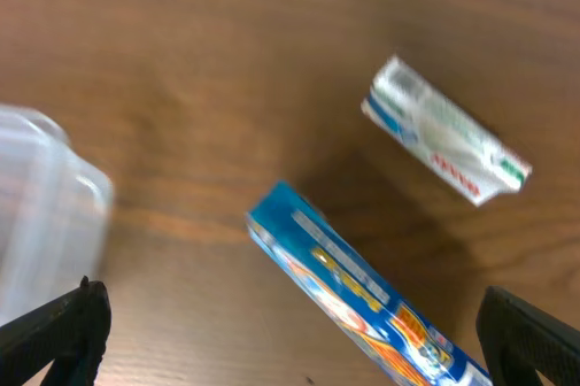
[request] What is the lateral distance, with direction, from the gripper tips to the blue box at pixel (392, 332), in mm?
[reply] 45 mm to the right.
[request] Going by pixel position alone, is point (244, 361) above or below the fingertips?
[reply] Below.
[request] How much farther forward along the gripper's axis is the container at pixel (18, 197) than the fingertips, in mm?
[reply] About 172 mm.
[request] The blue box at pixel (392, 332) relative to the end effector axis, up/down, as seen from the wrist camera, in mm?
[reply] 63 mm down.
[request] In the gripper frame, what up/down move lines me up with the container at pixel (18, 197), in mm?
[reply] 57 mm down.
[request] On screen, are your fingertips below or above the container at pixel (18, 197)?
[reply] Below.
